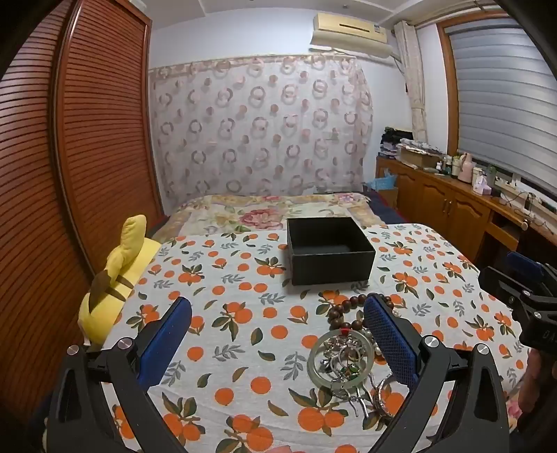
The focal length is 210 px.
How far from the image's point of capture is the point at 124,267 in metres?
0.491

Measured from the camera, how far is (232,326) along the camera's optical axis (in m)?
0.257

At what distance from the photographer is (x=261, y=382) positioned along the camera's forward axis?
188mm

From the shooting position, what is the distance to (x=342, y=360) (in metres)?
0.205

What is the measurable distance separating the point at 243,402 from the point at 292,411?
50mm

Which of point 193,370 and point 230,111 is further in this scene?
point 230,111

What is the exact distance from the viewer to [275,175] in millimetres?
2164

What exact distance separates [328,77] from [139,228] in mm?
2192

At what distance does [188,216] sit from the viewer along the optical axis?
1.177 metres

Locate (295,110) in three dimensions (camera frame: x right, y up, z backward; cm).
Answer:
(17.5, 126.8, -186.9)

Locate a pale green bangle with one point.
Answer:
(339, 361)

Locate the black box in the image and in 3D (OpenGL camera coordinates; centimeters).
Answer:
[330,254], at (7.4, -2.5, -29.6)

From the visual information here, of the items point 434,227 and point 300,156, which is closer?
point 434,227

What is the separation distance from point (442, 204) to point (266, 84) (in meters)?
1.909

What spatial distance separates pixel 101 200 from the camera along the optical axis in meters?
0.656

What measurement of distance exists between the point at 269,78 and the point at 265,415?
2317mm

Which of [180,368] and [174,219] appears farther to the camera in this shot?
[174,219]

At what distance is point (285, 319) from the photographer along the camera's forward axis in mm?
268

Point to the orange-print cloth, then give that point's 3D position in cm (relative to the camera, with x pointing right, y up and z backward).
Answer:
[243,307], at (-4.8, -9.8, -28.8)

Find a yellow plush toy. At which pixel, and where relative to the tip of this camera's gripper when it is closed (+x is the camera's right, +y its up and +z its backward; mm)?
(115,279), offset (-415, -72, -291)

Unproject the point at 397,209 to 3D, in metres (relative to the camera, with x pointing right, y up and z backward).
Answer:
(1.183, 0.273, -1.891)
